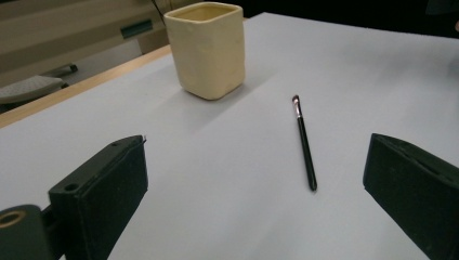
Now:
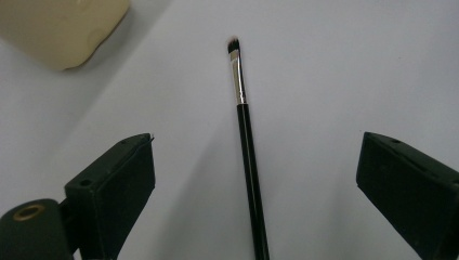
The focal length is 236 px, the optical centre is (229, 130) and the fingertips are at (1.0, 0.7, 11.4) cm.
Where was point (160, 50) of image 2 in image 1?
[257, 98]
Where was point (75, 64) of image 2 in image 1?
[216, 97]
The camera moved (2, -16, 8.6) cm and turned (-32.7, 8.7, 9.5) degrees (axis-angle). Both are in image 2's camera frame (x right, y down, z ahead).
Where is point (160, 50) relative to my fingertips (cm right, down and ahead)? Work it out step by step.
Same point in image 1: (257, 98)
Lens distortion: small
Corrected for the turn = (257, 98) rotated by (32.7, -8.7, -9.5) degrees = (202, -73)
Disparity in y = -73 − 50 = -123 px
Pixels from centre = -73 − 130 = -203 px
Depth = (focal length × move down − pixels from centre × move ahead) ÷ disparity = (236 × (-16) − (-203) × 8.6) ÷ (-123) = (-3776 − (-1745.8)) ÷ (-123) = -2030.2 ÷ (-123) = 16.5 cm
Right of the camera = (x − centre x) × depth ÷ focal length = (160 − 229) × 16.5 ÷ 236 = -4.8 cm
Down from the camera = (y − centre y) × depth ÷ focal length = (50 − 130) × 16.5 ÷ 236 = -5.6 cm
Offset = (right, down, depth) − fingertips = (-4.8, -5.6, 16.5) − (1.0, 0.7, 11.4) = (-5.8, -6.3, 5.1) cm
Is that point where the fingertips would close? no
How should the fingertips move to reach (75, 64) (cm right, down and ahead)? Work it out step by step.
Same point in image 1: (216, 97)
Lens distortion: small
Corrected for the turn = (216, 97) rotated by (32.7, -8.7, -9.5) degrees = (148, -68)
Disparity in y = -68 − 64 = -132 px
Pixels from centre = -68 − 130 = -198 px
Depth = (focal length × move down − pixels from centre × move ahead) ÷ disparity = (236 × (-16) − (-198) × 8.6) ÷ (-132) = (-3776 − (-1702.8)) ÷ (-132) = -2073.2 ÷ (-132) = 15.7 cm
Right of the camera ≈ -10.4 cm
Down from the camera ≈ -4.4 cm
Offset = (right, down, depth) − fingertips = (-10.4, -4.4, 15.7) − (1.0, 0.7, 11.4) = (-11.4, -5.1, 4.3) cm
Is that point where the fingertips would close? no
